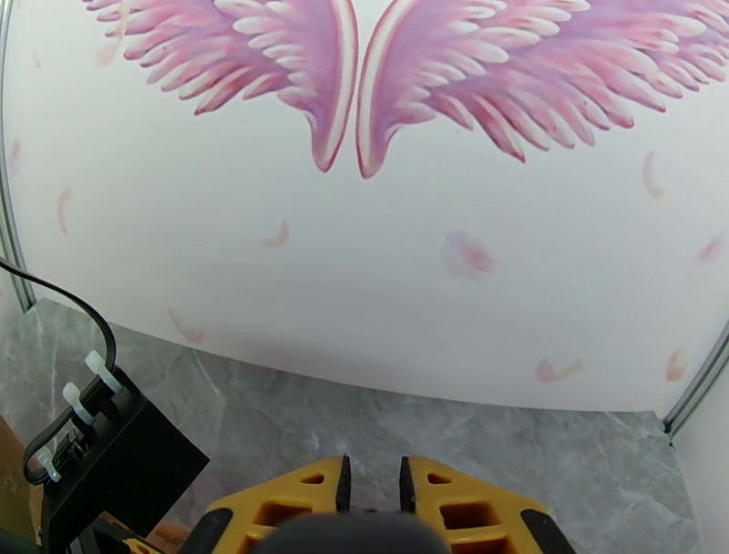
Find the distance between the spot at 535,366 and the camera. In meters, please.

It's about 0.442 meters away.

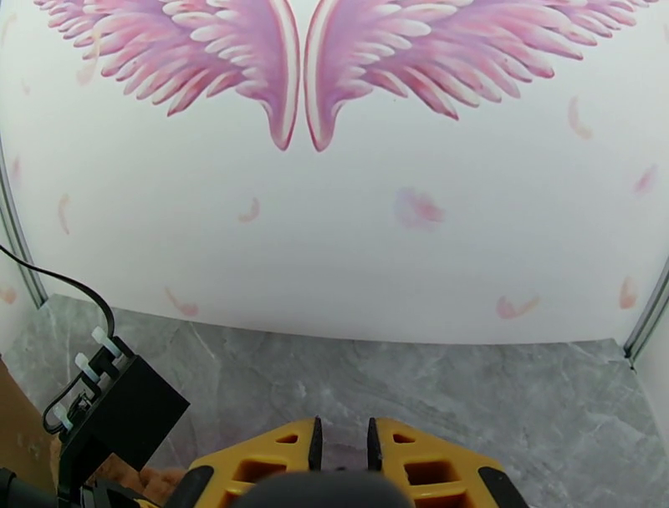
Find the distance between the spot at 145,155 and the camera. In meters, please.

It's about 0.376 meters away.

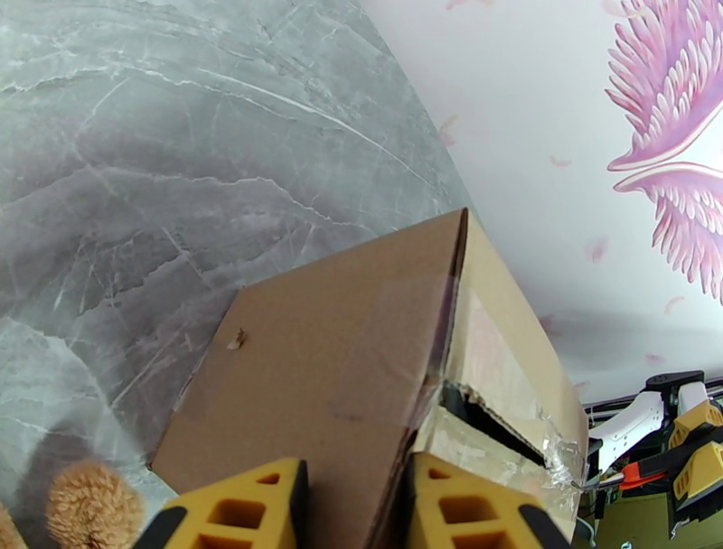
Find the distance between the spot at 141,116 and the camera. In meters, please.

It's about 0.206 meters away.

